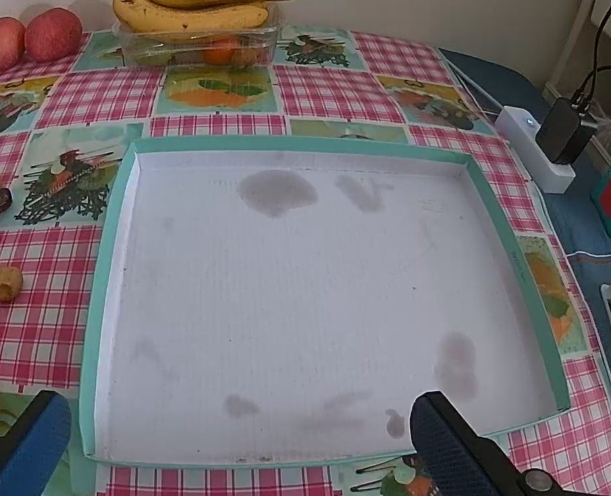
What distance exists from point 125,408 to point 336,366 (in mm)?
123

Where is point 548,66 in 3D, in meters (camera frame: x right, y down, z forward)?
(0.450, -0.328, 0.582)

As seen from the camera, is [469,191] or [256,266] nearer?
[256,266]

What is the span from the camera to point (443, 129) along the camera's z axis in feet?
1.284

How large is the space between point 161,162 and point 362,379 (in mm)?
217

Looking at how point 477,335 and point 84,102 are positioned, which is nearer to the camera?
point 477,335

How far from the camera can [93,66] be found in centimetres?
40.3

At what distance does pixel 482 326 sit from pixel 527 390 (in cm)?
5.8

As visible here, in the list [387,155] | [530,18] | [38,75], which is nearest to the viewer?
[387,155]

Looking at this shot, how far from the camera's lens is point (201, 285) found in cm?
24.7

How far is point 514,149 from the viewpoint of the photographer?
40.2 cm

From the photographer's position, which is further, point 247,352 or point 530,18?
point 530,18

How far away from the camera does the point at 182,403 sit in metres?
0.201

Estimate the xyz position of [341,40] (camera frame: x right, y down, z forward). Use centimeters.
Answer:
(5.8, -28.2, 49.9)

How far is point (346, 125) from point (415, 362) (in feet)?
0.734

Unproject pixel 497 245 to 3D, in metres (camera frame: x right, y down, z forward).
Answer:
(0.156, -0.004, 0.302)

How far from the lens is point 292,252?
0.274 meters

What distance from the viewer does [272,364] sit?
0.225 metres

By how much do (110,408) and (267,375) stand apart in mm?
91

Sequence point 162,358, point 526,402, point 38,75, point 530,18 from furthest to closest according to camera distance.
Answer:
point 530,18, point 38,75, point 526,402, point 162,358

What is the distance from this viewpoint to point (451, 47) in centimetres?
56.2

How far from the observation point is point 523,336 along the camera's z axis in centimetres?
26.4

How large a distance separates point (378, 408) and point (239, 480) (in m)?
0.089
